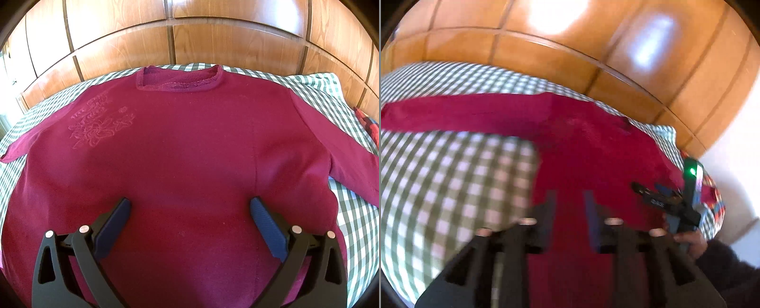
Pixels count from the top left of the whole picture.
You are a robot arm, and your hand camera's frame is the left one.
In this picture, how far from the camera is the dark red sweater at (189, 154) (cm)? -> 13.5 cm
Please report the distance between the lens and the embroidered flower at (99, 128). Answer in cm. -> 15.9 cm
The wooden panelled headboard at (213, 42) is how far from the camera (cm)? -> 30.4 cm
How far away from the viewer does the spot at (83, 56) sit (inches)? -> 13.0 in
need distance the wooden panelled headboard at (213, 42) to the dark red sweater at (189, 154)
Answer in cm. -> 36.1 cm
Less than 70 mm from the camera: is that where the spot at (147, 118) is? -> no
